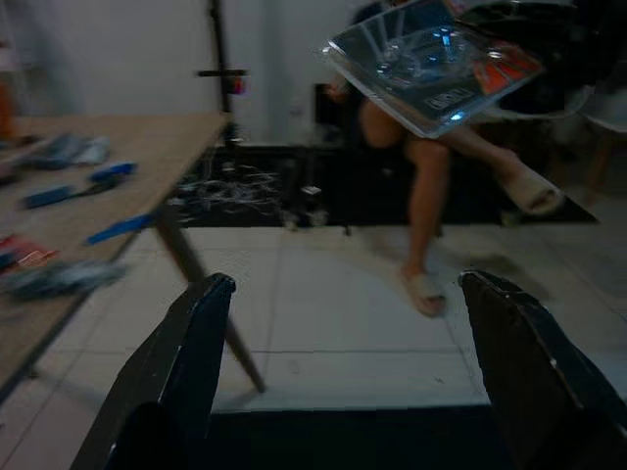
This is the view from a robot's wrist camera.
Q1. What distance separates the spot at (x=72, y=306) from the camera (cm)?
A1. 30.6 cm

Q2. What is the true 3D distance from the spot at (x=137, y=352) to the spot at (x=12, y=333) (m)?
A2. 0.278 m

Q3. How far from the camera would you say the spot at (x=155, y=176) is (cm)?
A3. 49.9 cm

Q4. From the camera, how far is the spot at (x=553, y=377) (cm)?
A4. 6.9 cm

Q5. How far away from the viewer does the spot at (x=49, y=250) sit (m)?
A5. 0.353 m

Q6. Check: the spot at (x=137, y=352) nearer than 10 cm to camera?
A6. Yes

